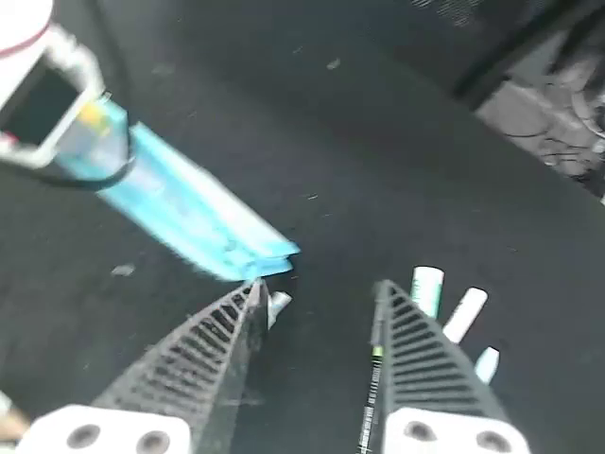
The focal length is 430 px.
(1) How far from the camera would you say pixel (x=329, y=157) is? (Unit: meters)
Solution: 0.422
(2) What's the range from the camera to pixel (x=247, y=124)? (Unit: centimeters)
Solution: 42.8
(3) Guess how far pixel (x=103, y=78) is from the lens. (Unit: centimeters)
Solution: 43.4
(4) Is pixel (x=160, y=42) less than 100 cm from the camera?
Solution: yes
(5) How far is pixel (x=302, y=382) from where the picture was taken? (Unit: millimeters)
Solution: 345
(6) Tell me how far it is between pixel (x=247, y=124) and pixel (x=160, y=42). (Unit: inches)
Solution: 5.4
